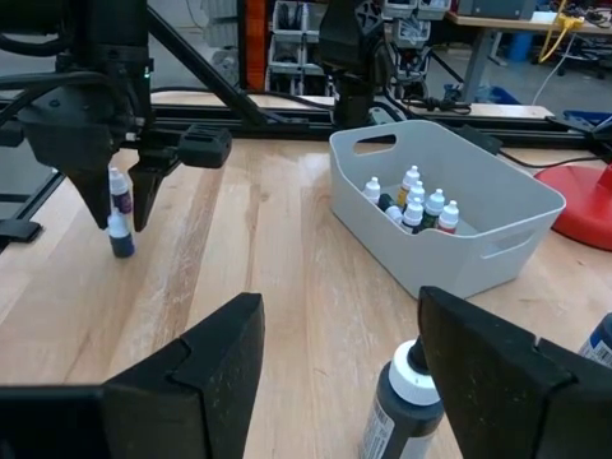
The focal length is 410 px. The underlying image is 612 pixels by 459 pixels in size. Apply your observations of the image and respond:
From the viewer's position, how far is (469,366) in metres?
0.08

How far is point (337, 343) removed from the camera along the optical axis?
313 mm

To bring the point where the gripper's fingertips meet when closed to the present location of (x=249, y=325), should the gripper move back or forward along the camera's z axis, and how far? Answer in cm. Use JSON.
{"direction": "back", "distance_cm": 2.8}

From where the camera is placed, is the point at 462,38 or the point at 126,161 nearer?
the point at 126,161

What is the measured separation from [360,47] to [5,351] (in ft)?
1.56

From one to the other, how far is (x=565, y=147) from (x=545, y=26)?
1.72 meters

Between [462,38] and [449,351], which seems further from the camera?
[462,38]

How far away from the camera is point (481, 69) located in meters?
2.37

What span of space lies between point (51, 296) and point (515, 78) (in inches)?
152.83

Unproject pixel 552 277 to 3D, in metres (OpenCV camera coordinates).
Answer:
(0.232, 0.045, 0.386)

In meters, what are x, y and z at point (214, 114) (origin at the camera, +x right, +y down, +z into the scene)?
(-0.135, -0.171, 0.608)

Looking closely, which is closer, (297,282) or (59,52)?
(59,52)

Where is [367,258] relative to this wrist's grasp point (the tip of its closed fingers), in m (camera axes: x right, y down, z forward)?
(0.049, 0.009, 0.286)

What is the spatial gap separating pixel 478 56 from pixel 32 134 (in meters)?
2.52

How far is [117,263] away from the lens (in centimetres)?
37.1

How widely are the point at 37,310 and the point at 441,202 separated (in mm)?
370

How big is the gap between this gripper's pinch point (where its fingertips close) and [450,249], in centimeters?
22.0

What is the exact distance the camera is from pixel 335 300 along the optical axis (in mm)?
348

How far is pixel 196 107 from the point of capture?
2.044 ft

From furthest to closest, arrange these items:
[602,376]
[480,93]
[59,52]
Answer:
[480,93] > [59,52] > [602,376]

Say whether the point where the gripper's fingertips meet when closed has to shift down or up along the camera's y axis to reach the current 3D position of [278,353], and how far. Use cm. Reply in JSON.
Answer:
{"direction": "down", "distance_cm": 7.2}

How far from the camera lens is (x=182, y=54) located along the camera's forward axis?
51.7 cm

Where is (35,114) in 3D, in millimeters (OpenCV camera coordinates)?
(-167, -71, 251)

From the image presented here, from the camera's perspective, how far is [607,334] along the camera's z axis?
0.771 ft

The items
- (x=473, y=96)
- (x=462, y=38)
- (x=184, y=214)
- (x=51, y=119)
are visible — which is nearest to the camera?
(x=51, y=119)

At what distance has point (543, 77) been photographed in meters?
3.49

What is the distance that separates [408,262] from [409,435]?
16.4cm
